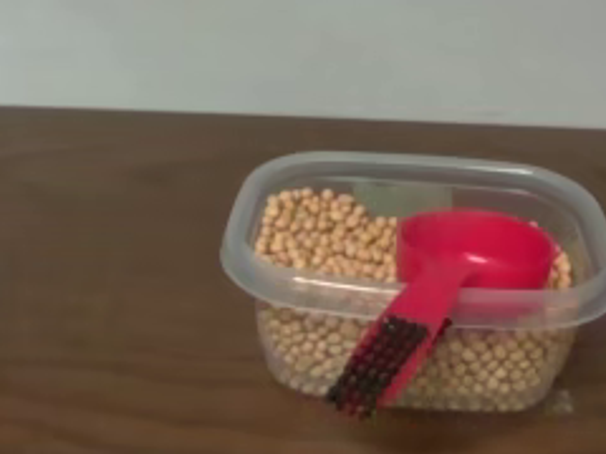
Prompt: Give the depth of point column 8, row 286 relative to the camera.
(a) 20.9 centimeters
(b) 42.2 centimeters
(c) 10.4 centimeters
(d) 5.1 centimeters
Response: (b)

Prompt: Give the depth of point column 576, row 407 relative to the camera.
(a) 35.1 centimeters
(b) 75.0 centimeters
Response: (a)

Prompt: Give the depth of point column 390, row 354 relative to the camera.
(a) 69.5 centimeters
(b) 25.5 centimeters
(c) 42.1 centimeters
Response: (b)

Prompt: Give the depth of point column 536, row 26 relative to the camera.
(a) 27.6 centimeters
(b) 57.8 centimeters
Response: (b)

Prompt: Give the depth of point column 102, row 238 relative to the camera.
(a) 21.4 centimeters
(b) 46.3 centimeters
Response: (b)

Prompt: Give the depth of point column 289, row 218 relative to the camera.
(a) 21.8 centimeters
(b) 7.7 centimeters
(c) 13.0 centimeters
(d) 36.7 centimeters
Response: (d)

